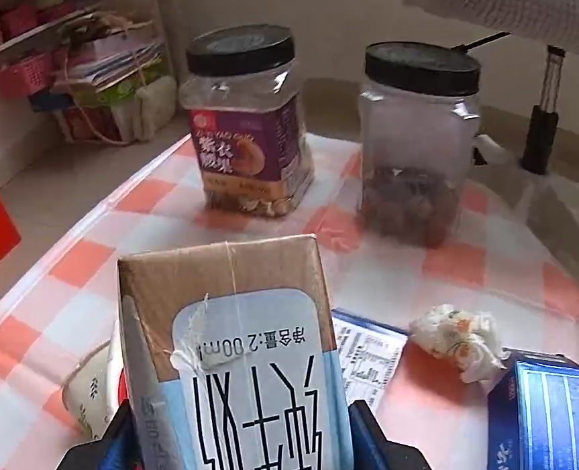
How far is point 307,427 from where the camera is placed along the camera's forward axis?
8.9 cm

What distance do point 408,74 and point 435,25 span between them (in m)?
0.909

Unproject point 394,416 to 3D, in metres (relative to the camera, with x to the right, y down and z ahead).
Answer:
(0.069, 0.112, 0.238)

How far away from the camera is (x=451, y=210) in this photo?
0.347m

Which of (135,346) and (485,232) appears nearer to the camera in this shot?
(135,346)

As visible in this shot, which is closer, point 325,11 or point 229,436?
point 229,436

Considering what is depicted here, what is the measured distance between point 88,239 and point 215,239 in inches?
5.71

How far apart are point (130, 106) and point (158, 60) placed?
17.8 centimetres

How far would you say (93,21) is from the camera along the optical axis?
0.998 metres

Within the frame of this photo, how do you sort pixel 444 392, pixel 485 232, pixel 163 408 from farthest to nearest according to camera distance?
pixel 485 232 → pixel 444 392 → pixel 163 408

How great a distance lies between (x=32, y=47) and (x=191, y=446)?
148.9cm

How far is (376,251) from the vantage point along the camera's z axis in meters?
0.351

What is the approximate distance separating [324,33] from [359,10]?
0.134 metres

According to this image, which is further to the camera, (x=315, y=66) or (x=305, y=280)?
(x=315, y=66)

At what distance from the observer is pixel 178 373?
0.084 meters

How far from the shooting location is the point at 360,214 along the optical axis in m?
0.384

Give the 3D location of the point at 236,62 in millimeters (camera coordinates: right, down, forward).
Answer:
(-38, -137, 304)

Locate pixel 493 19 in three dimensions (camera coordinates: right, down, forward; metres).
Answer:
(0.191, -0.208, 0.314)

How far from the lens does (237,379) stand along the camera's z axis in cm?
8.6

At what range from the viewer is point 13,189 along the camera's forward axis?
1.119 metres

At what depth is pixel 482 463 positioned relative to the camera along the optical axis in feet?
0.676

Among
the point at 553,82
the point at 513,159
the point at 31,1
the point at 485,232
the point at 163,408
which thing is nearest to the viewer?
the point at 163,408

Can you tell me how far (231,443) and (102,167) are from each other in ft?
3.900
